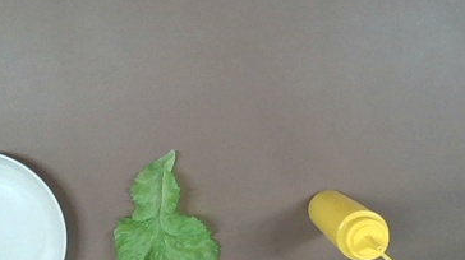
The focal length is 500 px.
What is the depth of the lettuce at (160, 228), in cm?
59.6
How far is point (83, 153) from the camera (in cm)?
57.5
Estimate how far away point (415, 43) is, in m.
0.55
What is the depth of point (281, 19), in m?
0.55
